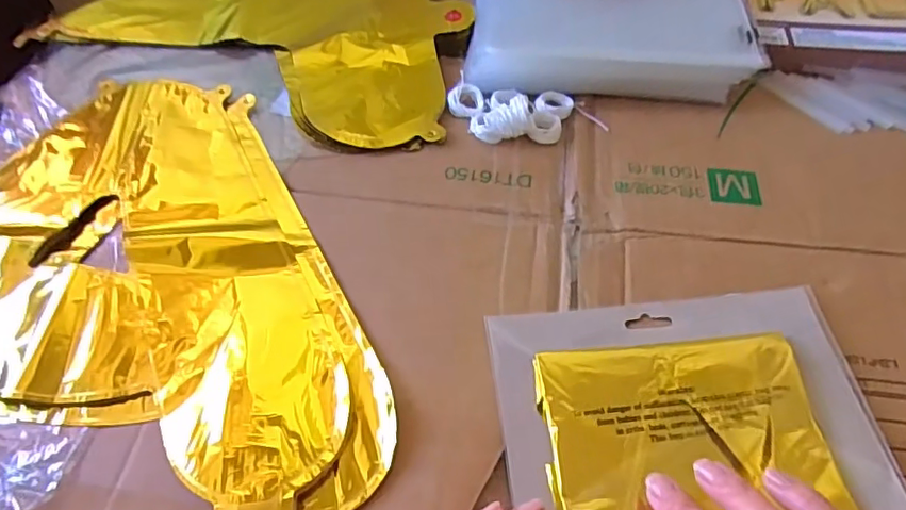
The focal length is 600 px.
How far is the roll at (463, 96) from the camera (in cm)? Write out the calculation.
Endpoints: (462, 78), (462, 118)
Physical span ≈ 3.2 cm
Apparent span = 118 − 78 = 40 px
Distance from the camera = focal length × physical span ÷ apparent span = 600 × 3.2 ÷ 40 = 48.0 cm
